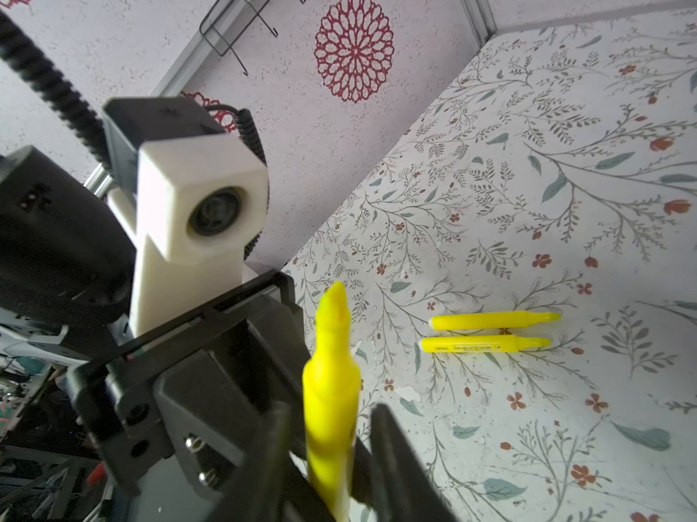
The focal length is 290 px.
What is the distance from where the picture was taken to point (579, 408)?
246mm

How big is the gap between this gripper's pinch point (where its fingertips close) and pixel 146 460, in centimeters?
7.2

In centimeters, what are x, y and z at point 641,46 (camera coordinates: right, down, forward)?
(35.7, -24.5, 37.7)

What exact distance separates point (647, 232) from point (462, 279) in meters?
0.163

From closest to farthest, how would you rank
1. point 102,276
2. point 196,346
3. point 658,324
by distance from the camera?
point 196,346
point 102,276
point 658,324

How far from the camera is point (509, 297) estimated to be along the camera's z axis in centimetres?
32.2

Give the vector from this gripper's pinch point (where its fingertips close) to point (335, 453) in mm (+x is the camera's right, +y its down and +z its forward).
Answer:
(2, -1, -16)

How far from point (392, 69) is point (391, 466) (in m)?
0.716

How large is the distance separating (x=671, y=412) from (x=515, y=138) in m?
0.336

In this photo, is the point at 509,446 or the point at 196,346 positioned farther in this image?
the point at 509,446

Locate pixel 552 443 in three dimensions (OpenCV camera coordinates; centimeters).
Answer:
(16.1, 13.5, 24.5)

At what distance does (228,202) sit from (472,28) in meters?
0.793

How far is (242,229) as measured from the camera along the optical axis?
0.089 metres

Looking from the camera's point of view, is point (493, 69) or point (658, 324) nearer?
point (658, 324)

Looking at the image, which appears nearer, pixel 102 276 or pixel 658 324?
pixel 102 276

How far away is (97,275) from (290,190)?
569 millimetres

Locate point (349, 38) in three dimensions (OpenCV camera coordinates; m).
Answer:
(-0.001, -0.413, 0.575)

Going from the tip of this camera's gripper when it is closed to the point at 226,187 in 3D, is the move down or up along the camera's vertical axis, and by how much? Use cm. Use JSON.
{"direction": "up", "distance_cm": 6.8}

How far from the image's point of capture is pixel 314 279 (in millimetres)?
569

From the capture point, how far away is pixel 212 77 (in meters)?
0.520

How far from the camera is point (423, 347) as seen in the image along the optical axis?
33.9cm

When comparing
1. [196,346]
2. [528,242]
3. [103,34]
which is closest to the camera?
[196,346]

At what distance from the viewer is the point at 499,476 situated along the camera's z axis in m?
0.255

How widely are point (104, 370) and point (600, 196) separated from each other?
0.421 m

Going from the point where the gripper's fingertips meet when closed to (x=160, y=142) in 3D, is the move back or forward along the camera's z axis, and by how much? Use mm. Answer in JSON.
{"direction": "back", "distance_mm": 18}

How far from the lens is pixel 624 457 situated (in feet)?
0.722

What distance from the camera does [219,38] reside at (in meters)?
0.473
